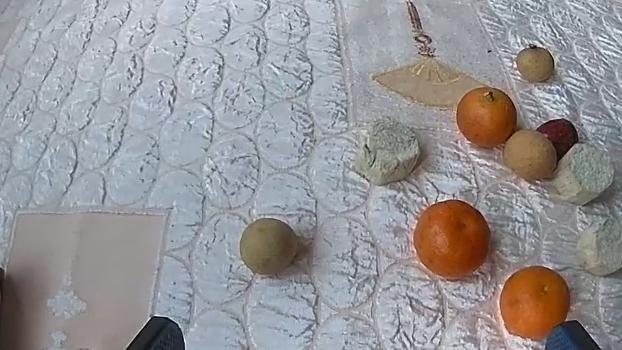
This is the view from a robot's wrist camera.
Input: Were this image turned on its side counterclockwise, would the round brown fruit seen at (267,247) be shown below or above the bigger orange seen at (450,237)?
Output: below
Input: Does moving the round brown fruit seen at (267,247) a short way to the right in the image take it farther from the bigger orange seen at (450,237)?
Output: no
